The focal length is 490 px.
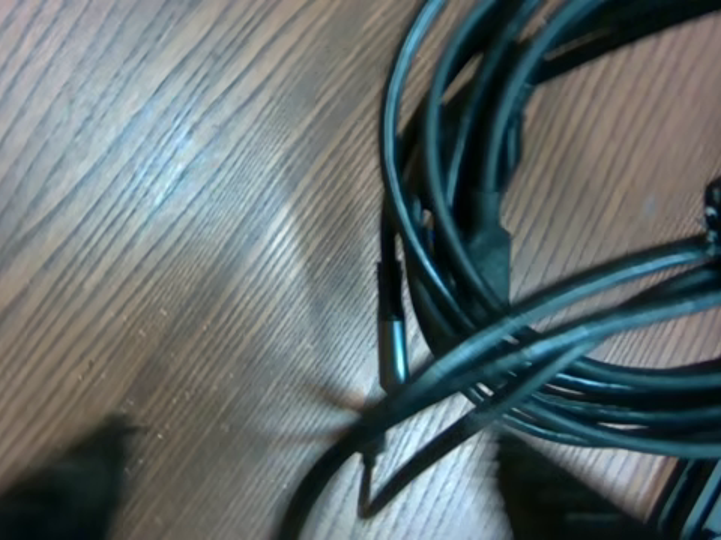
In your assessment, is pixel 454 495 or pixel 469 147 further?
pixel 454 495

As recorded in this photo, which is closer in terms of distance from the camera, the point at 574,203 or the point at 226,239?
the point at 226,239

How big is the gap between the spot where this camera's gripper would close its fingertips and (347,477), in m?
0.164

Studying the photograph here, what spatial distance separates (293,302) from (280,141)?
0.248 feet

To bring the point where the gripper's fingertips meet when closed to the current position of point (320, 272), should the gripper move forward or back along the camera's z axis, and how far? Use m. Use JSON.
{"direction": "forward", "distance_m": 0.140}

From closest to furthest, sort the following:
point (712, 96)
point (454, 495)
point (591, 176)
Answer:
point (454, 495) → point (591, 176) → point (712, 96)

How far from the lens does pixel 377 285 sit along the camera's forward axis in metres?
0.245

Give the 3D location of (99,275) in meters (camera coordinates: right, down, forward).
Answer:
(-0.113, 0.002, 0.202)

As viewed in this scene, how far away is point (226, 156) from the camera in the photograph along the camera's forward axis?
0.715ft

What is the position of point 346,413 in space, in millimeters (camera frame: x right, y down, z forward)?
(-8, 71, 242)

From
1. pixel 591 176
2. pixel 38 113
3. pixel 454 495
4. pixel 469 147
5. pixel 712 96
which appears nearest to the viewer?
pixel 38 113

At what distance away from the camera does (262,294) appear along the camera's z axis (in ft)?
0.741

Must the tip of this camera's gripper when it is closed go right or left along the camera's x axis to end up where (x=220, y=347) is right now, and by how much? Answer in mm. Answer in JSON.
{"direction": "left", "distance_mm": 55}

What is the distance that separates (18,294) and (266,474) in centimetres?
13.7

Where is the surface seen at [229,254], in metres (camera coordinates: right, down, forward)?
(-0.061, -0.007, 0.220)

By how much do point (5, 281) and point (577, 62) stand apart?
0.305 metres

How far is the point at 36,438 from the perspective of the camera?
7.72 inches

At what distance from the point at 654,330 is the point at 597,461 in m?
0.083

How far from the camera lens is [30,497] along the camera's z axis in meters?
0.059

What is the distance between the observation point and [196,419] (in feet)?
0.715

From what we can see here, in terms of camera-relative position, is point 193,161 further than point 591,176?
No

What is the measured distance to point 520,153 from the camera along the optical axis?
26.8 cm

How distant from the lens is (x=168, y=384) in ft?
0.700

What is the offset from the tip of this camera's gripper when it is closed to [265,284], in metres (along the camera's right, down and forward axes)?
(-0.036, -0.027, 0.131)

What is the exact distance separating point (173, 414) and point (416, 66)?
0.671 ft

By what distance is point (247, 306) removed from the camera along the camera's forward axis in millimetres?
224

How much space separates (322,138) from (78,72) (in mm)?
109
